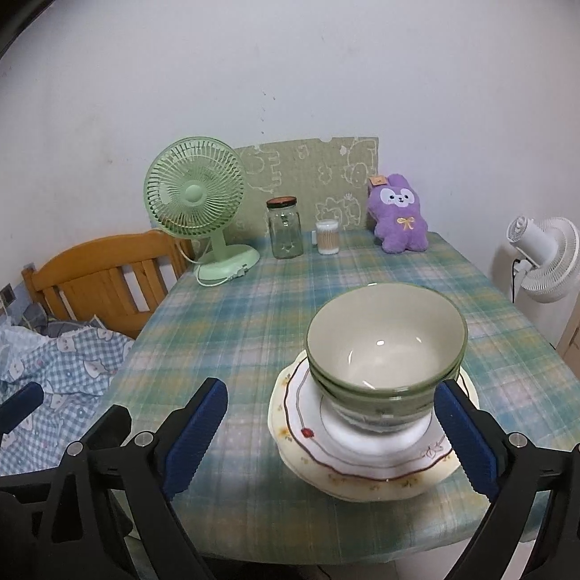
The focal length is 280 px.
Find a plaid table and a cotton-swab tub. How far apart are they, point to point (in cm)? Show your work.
Plaid table: pixel (251, 312), depth ≈ 47.1 cm
Cotton-swab tub: pixel (327, 237), depth ≈ 63.6 cm
Offset across the image ≈ 21.9 cm
Depth offset = 63.6 - 47.1 = 16.5 cm
Distance = √(offset across the image² + depth offset²) = √(21.9² + 16.5²) = 27.4 cm
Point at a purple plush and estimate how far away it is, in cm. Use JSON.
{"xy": [398, 214], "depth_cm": 62.5}
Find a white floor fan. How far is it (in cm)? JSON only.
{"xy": [545, 254], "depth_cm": 62.2}
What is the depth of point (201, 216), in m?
0.481
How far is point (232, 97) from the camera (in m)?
0.530
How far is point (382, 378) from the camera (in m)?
0.218
